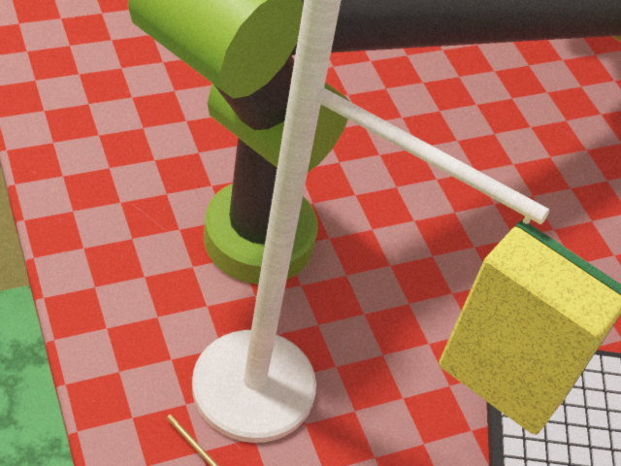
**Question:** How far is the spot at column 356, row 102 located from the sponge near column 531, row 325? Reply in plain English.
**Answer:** The vector from the spot at column 356, row 102 to the sponge near column 531, row 325 has a length of 23.7 in.

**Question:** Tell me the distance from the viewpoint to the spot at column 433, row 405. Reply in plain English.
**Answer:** The range from the camera to the spot at column 433, row 405 is 35.6 in.

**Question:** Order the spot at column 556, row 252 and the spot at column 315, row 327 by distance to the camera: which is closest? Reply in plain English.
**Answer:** When the spot at column 556, row 252 and the spot at column 315, row 327 are compared by distance to the camera, the closer is the spot at column 556, row 252.

